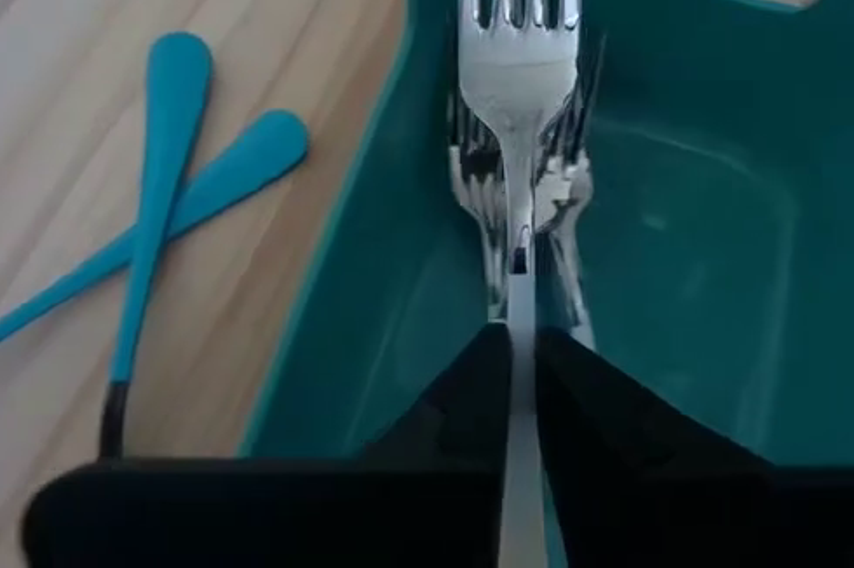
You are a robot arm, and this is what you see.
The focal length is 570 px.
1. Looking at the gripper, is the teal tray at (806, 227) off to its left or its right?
right
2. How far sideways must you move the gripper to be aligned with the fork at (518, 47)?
left 0.002 meters
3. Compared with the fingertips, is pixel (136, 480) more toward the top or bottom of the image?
bottom
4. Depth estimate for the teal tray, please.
0.176 meters
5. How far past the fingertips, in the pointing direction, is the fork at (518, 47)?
0.019 meters
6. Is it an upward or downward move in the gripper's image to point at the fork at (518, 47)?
up
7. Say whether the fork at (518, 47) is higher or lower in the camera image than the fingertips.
higher
